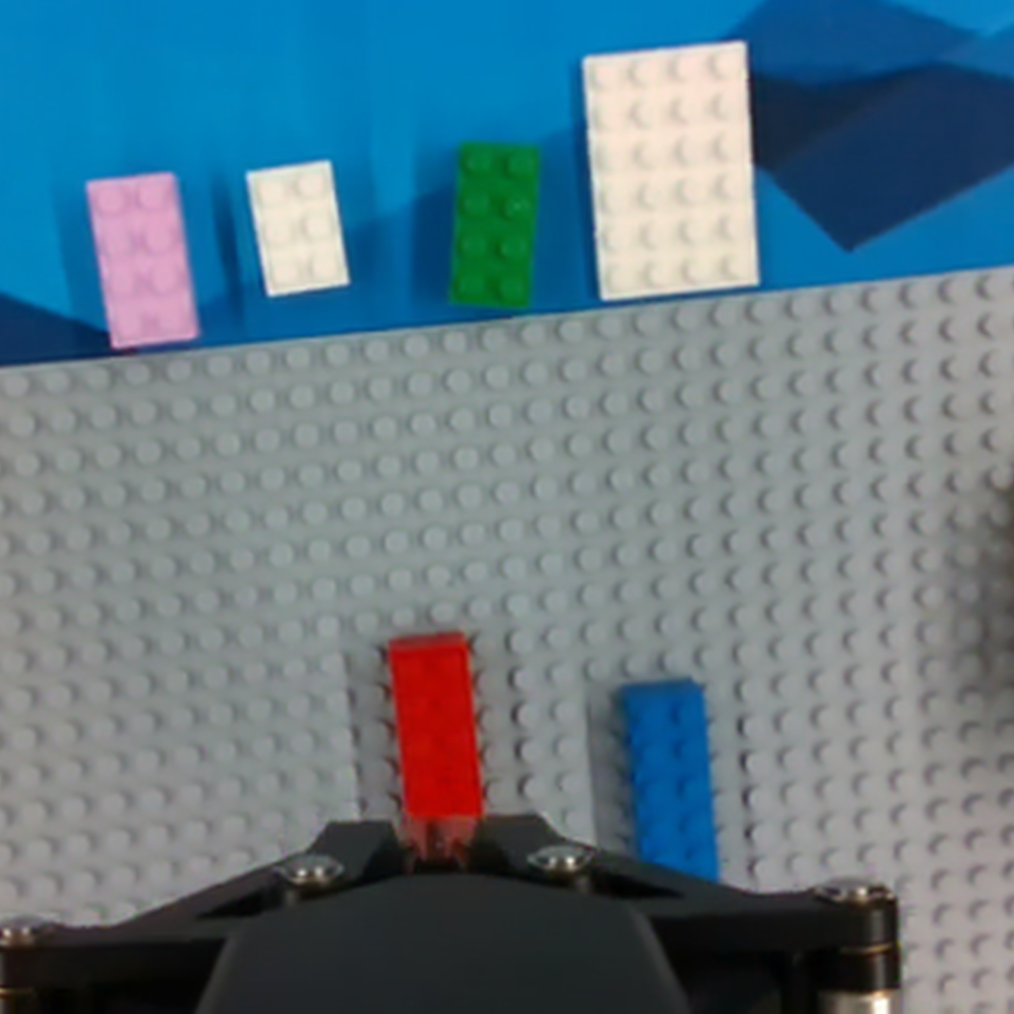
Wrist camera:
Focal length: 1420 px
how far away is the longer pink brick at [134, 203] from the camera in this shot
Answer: I'd say 27.8 cm.
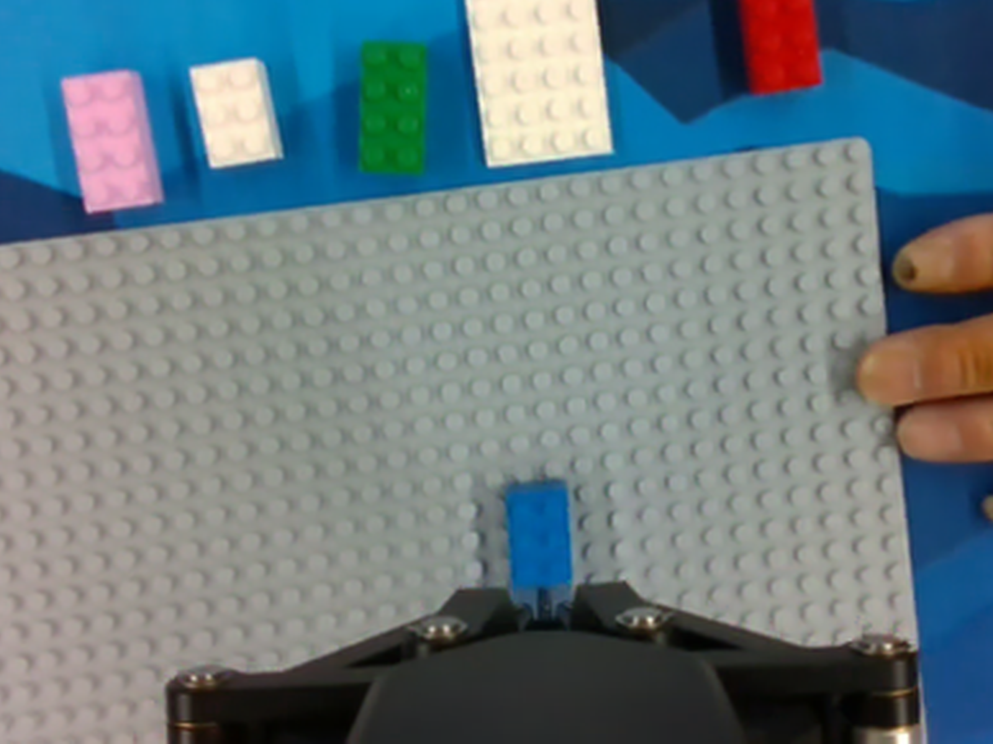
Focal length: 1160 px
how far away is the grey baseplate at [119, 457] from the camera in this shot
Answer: I'd say 30.0 cm.
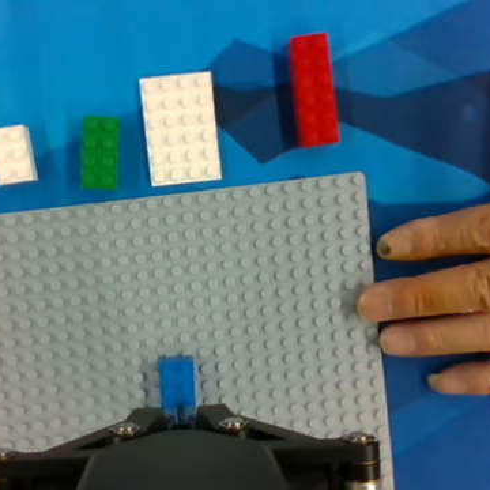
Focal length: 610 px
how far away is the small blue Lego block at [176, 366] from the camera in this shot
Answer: I'd say 27.8 cm.
